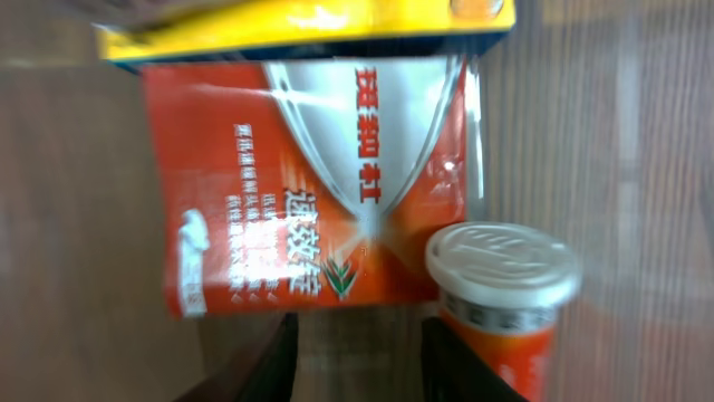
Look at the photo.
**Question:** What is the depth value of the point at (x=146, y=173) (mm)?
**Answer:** ~132mm

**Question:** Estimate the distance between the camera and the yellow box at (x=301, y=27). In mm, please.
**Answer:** ~91mm

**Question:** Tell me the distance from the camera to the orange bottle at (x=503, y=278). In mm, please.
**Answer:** ~79mm

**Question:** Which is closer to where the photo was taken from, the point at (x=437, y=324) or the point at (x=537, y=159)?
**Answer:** The point at (x=437, y=324)

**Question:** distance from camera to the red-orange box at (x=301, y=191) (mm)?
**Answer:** ~97mm

